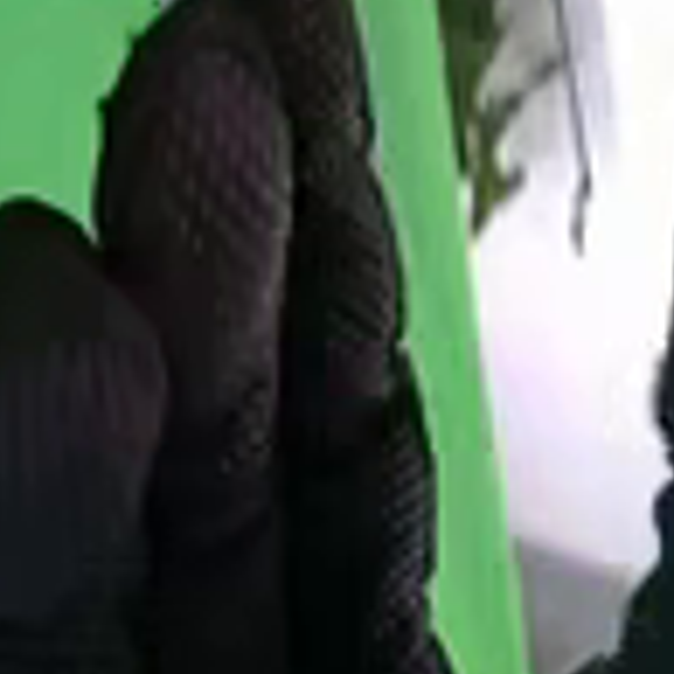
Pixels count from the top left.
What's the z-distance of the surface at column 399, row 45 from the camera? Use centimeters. 138.4 cm.
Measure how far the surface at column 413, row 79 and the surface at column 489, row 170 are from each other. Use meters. 1.738 m.
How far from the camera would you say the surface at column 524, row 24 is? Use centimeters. 298.8 cm.
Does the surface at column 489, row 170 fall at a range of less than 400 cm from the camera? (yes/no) Yes.
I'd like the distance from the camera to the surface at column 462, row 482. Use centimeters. 145.7 cm.
